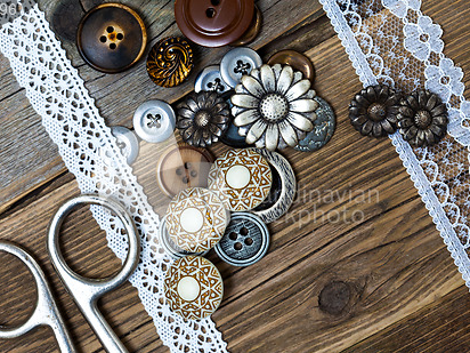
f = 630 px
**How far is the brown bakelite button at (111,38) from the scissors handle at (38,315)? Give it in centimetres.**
Roughly 10.6 cm in a straight line.

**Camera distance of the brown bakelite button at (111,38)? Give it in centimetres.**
Depth: 23.5 cm.

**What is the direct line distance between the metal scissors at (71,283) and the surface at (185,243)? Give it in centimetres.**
approx 4.4 cm

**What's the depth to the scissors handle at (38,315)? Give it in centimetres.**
Around 23.1 cm.

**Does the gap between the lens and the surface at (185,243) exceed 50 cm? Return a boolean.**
False

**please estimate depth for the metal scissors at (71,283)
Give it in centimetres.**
Looks like 22.9 cm.

